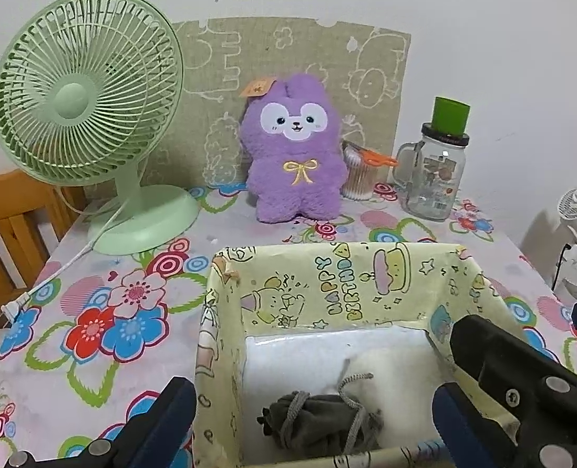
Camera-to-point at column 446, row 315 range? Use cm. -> 24.1 centimeters
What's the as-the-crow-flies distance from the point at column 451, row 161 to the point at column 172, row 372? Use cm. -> 43.5 centimeters
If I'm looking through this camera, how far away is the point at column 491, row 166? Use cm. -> 57.8 centimeters
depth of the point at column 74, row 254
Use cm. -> 38.5 centimeters
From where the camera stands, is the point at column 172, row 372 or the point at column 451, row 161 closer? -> the point at column 172, row 372
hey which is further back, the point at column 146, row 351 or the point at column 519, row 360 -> the point at column 146, row 351
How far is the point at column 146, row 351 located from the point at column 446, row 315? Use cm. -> 26.7 centimeters
